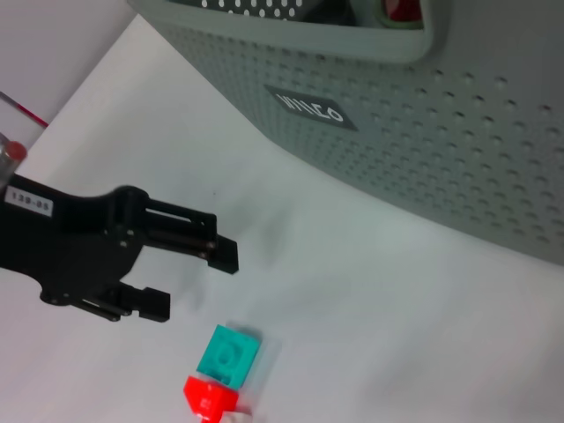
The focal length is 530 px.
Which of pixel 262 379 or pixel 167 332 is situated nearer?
pixel 262 379

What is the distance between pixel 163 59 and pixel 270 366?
407 millimetres

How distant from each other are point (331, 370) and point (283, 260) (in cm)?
8.5

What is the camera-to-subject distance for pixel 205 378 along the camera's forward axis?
0.339 meters

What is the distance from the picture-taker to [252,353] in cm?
32.5

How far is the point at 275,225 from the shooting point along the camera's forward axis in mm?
375

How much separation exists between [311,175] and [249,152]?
0.075 meters

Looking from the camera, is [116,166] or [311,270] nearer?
[311,270]

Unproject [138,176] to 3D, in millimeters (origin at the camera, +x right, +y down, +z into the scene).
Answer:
(-142, -36, 511)

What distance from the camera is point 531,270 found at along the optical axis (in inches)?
10.24

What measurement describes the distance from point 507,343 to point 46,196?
221 millimetres

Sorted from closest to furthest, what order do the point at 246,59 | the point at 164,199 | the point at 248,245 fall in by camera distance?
1. the point at 246,59
2. the point at 248,245
3. the point at 164,199

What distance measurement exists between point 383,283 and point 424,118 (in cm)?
13.4

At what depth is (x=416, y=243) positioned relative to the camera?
30.4cm

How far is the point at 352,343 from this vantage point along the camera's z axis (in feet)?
0.972

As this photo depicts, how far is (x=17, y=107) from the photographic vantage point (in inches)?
26.78

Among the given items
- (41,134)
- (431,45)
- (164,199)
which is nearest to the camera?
(431,45)

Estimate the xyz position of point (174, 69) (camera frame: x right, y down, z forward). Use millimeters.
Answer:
(-121, -156, 575)

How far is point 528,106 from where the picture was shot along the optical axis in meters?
0.152

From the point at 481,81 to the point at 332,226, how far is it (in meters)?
0.198

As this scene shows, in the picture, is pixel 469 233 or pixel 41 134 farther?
pixel 41 134

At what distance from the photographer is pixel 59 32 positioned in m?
0.676

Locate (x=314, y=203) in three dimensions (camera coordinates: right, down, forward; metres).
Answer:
(0.018, -0.008, 0.364)
